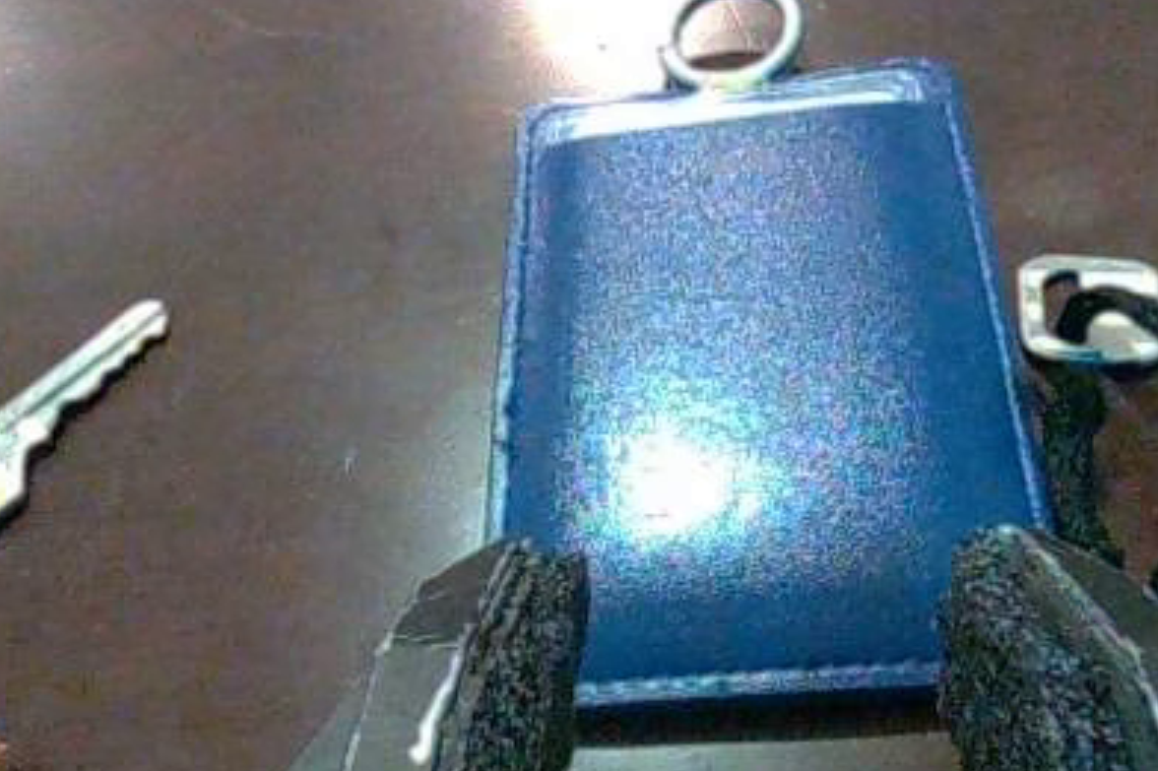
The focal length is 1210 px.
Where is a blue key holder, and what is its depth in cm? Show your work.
Pixel: (739, 379)
Opposite edges: (504, 352), (1005, 319)
Size in pixels = sqrt((1005 - 504)^2 + (352 - 319)^2) = 502 px
True size ≈ 6.7 cm
Depth = focal length * true size / size in pixels = 1210 * 6.7 / 502 = 16.1 cm
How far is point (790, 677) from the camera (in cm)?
13.6
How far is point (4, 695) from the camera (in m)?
0.15
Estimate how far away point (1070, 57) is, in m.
0.19
